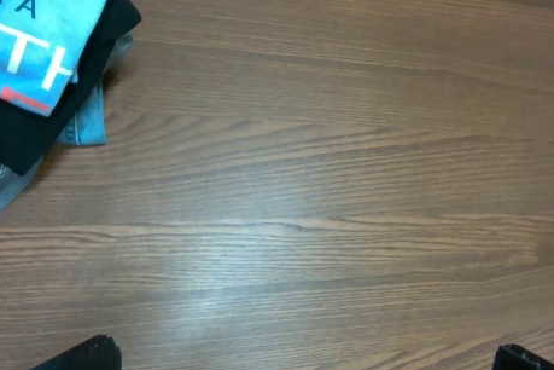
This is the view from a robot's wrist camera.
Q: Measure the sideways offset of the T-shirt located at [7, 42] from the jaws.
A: Maybe 20.4 cm left.
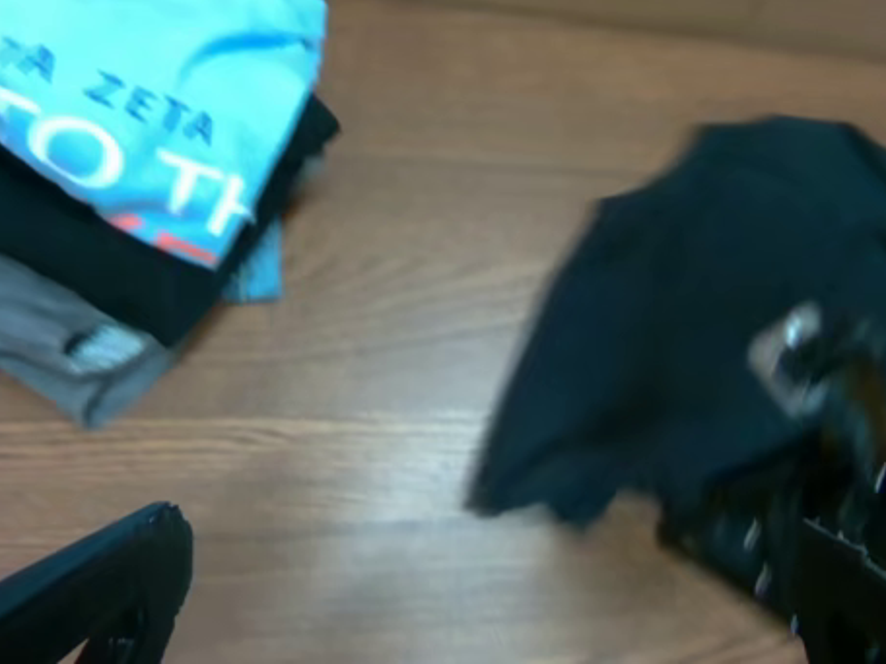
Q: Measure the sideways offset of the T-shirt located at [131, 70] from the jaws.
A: Maybe 17.6 cm left.
